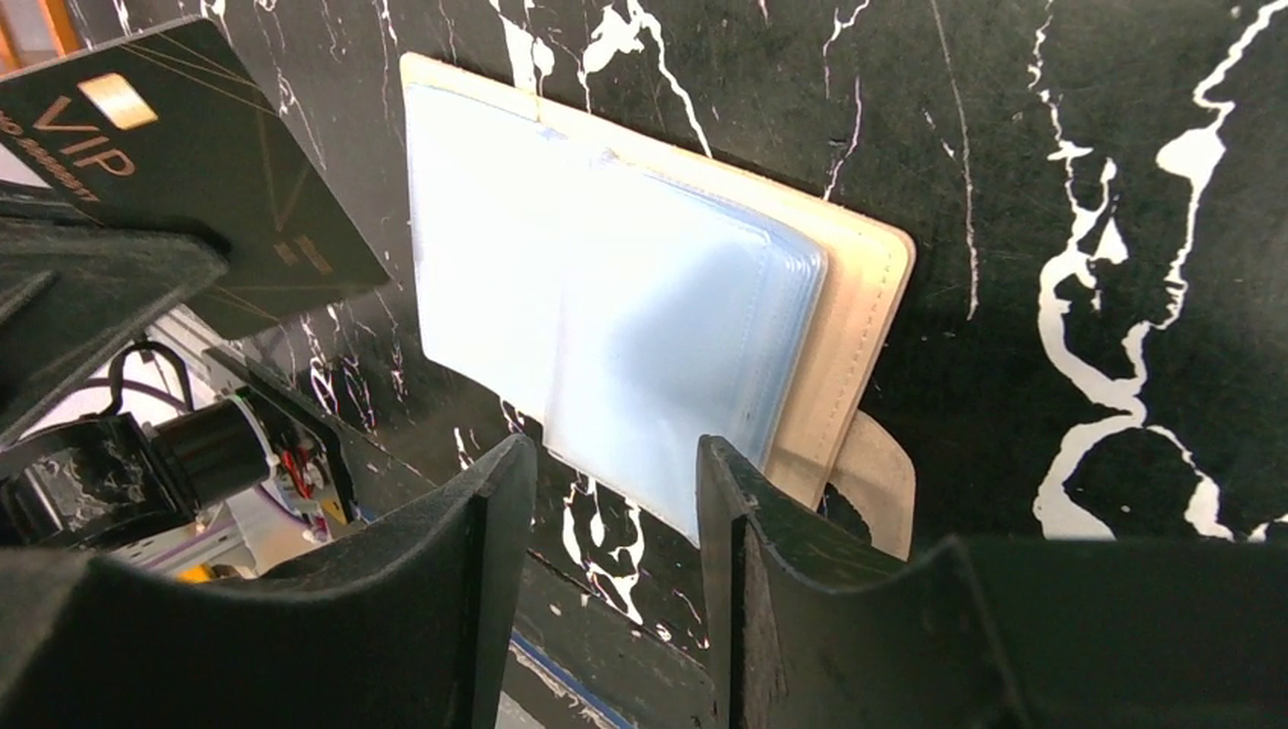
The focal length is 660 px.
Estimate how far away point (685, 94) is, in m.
0.142
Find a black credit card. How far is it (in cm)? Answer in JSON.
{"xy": [140, 122], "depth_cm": 14.6}
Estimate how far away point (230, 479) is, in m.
0.420
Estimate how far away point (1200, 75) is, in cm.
8.9
